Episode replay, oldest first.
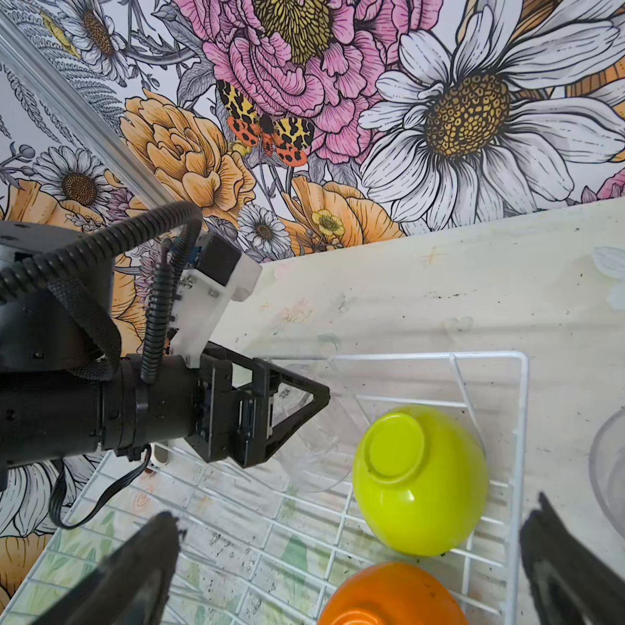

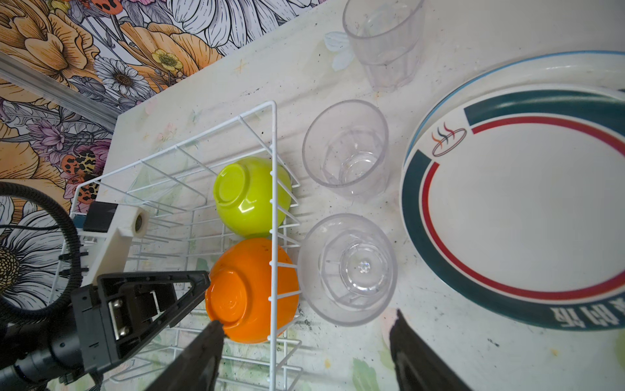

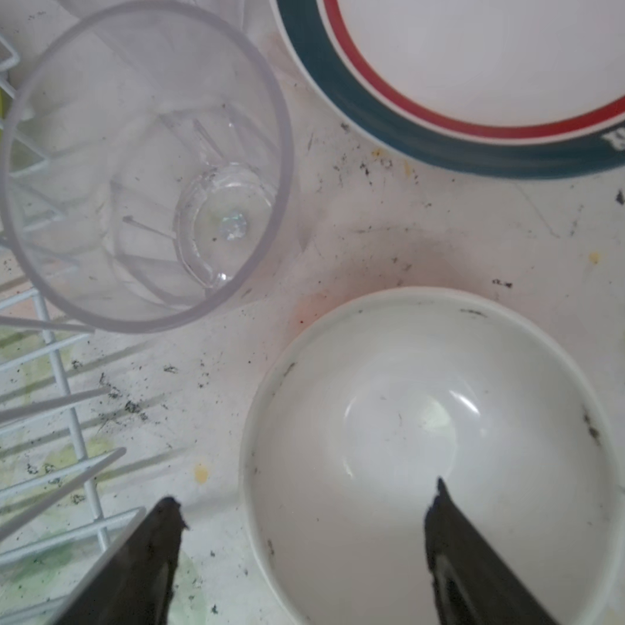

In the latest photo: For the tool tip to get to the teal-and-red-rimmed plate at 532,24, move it 3.4 in to the right, 4.1 in up and 4.3 in forward.
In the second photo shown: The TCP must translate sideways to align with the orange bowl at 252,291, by 2.1 in to the left.
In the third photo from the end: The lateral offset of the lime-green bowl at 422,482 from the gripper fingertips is 2.1 in to the right.
